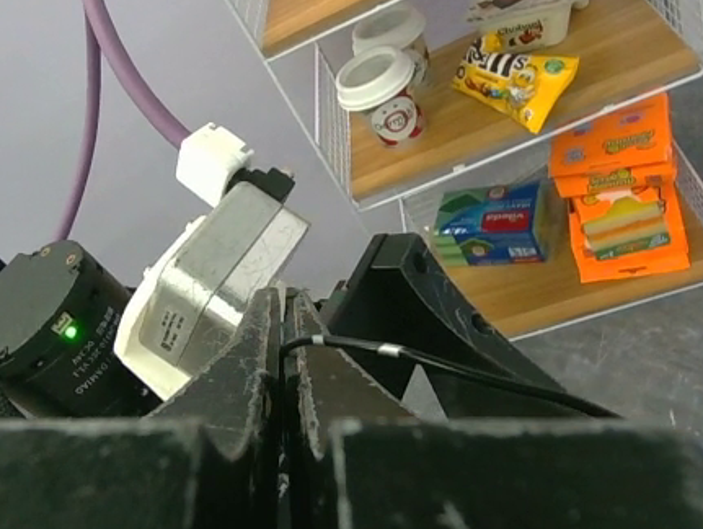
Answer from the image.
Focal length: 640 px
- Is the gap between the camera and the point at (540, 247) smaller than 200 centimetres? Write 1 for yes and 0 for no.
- 1
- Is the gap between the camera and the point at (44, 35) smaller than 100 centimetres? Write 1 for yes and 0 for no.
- 1
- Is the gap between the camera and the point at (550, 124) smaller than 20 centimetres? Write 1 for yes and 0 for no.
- 0
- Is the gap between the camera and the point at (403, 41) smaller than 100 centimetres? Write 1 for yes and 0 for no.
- 1
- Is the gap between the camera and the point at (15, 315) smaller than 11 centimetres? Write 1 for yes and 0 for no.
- 0
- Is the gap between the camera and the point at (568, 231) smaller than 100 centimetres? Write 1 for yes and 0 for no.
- 1
